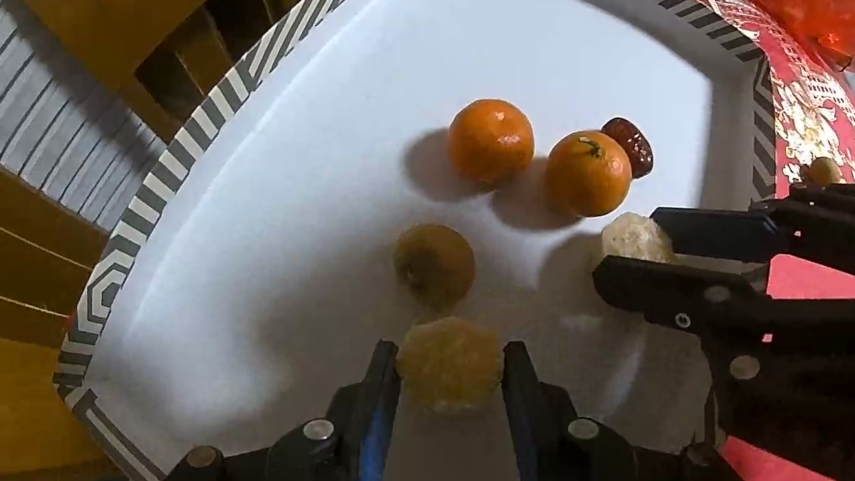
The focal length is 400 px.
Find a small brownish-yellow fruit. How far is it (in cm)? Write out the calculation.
Location: (433, 265)
Edges: (405, 231), (465, 296)
Size in pixels = √((465 - 405)² + (296 - 231)²) = 88 px
True size ≈ 2.9 cm
Depth = focal length × true size / size in pixels = 400 × 2.9 / 88 = 13.2 cm
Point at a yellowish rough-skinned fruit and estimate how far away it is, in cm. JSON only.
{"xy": [448, 373], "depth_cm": 10.8}
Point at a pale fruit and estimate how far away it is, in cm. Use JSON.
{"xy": [633, 239], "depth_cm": 13.6}
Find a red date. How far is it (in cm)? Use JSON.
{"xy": [633, 145], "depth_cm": 15.5}
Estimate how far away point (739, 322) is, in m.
0.073
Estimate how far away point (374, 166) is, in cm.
15.8
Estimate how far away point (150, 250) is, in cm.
12.6
